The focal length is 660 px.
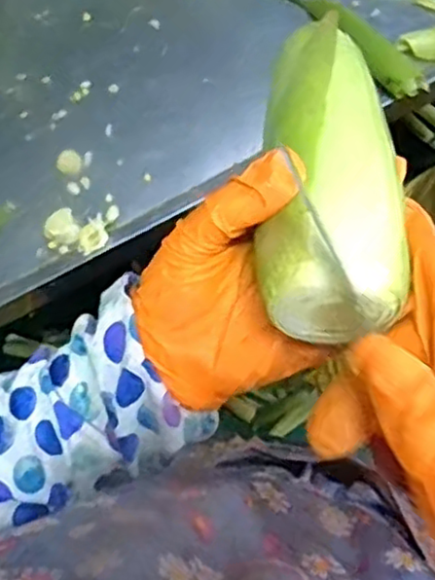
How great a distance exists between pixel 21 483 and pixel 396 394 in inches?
7.33

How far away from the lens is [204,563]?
265mm

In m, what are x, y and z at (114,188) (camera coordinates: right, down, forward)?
(-0.096, -0.096, 0.624)

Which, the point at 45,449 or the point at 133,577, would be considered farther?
the point at 45,449

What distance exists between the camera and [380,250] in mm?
284

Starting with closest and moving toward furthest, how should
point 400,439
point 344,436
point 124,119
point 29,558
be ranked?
point 29,558
point 400,439
point 344,436
point 124,119

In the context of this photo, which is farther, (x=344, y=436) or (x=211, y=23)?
(x=211, y=23)

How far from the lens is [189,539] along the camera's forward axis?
0.887 ft

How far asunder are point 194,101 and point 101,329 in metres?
0.374

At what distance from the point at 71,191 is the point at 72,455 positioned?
0.347 m

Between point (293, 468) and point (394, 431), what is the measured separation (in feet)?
0.694

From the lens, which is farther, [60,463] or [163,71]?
[163,71]

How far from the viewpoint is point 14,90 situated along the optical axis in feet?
2.228

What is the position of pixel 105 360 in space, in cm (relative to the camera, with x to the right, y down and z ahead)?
(-5.4, 3.3, 33.2)

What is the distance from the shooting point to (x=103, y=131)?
64.9 cm

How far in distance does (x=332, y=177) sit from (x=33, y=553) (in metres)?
0.183

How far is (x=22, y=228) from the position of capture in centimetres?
63.0

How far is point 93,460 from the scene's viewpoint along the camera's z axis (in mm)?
334

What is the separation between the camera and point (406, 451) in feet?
0.835

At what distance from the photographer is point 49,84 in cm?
66.8

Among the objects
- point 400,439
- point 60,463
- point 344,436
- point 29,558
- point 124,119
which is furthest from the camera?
point 124,119

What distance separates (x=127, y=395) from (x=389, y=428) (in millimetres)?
129

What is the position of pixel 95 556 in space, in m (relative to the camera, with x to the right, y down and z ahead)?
(-0.040, 0.088, 0.237)
